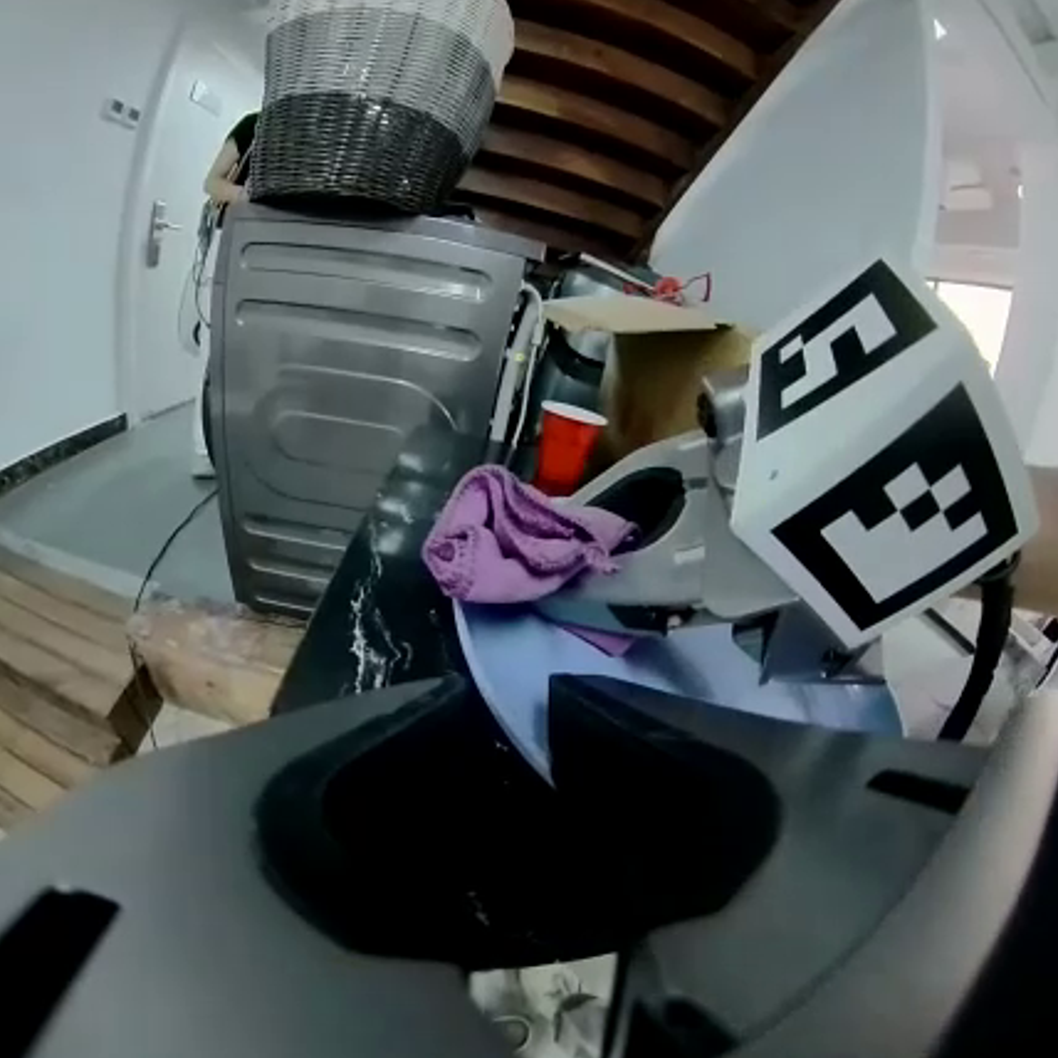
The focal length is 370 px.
Operator: Tell me the width of the bunched cloth in the real world.
[A] 99 millimeters [B] 61 millimeters
Robot: B
Operator: Work out whether the bunched cloth or the dark washing machine is the more distant one.
[A] the bunched cloth [B] the dark washing machine
Robot: B
Operator: how far is the bunched cloth at (x=510, y=530) from the dark washing machine at (x=344, y=409) in real life
[A] 556 millimeters [B] 1010 millimeters
Robot: A
